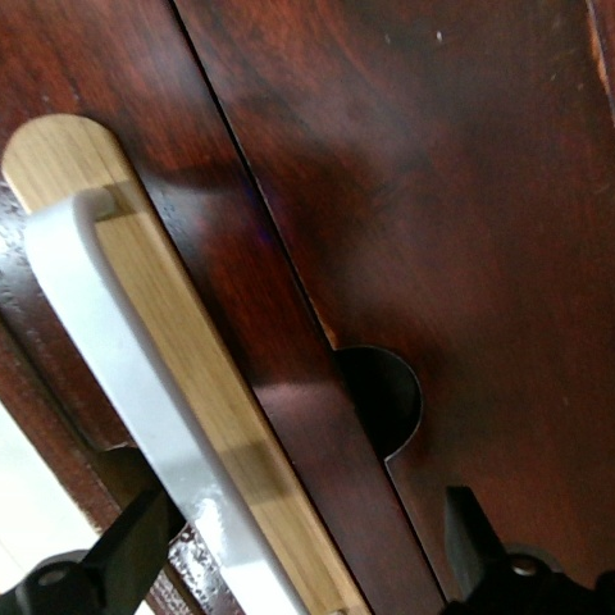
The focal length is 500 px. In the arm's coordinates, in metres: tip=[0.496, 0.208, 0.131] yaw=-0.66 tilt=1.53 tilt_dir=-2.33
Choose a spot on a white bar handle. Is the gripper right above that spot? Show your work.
White bar handle: at (144, 399)
Going straight down, the gripper lands at: (387, 438)
Gap right in the picture ≈ -0.046 m
Gap up in the picture ≈ 0.046 m
Picture right, in the arm's axes = (cos(yaw), sin(yaw)) = (cos(-0.66), sin(-0.66)) = (0.790, -0.613)
Picture up, in the arm's axes = (-sin(yaw), cos(yaw)) = (0.613, 0.790)
Move = gap right · picture right + gap up · picture up = -0.046 · (0.790, -0.613) + 0.046 · (0.613, 0.790) = (-0.008, 0.065) m
Target = tip + move = (0.496, 0.208) + (-0.008, 0.065) = (0.488, 0.273) m
Length of the move = √((-0.008)² + 0.065²) = 0.065 m
Lined up (within 0.02 m)? 0.065 ≥ 0.02, so no
